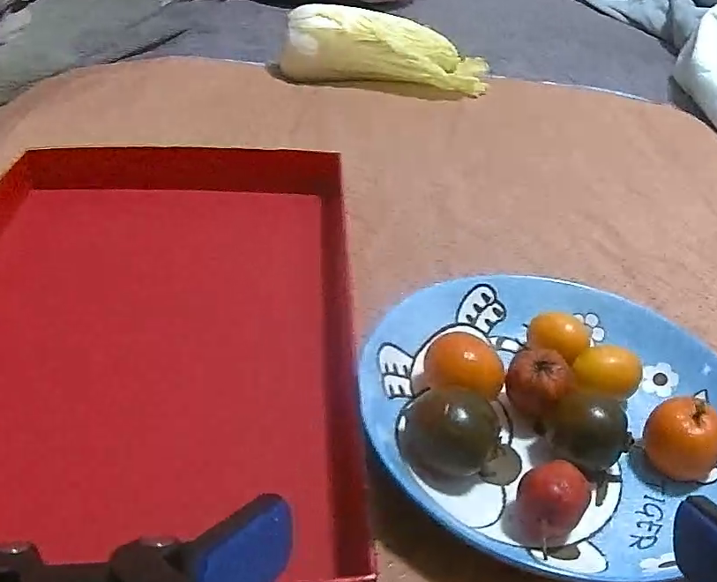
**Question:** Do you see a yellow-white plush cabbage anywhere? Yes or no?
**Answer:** yes

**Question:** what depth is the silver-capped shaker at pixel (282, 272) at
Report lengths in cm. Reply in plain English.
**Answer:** There isn't a silver-capped shaker in this view.

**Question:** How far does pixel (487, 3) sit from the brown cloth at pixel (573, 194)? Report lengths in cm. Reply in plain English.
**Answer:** I'd say 73.4cm.

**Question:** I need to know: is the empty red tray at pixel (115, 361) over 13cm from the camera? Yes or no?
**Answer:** yes

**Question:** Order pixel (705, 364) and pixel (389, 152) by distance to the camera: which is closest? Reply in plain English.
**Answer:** Pretty sure it's pixel (705, 364).

